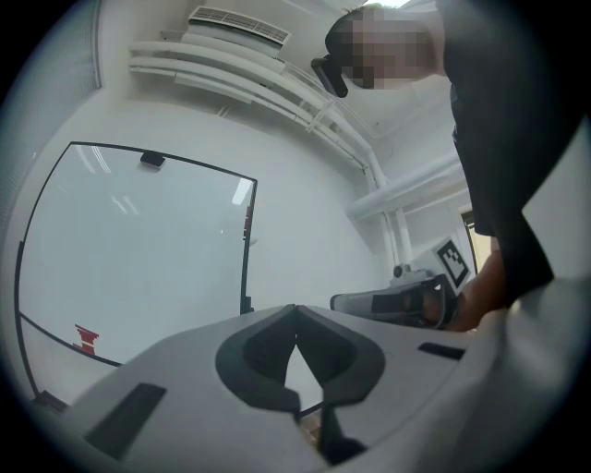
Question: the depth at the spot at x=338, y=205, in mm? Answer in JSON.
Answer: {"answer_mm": 1600}

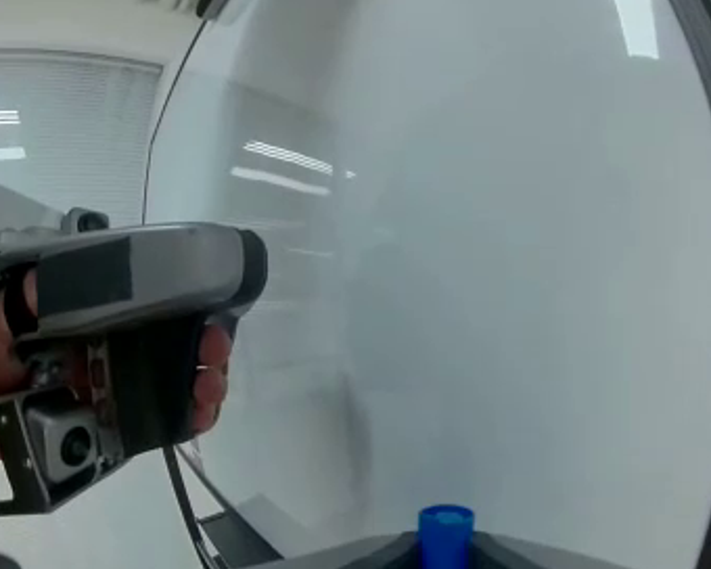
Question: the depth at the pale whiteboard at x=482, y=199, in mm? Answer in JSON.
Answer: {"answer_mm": 108}

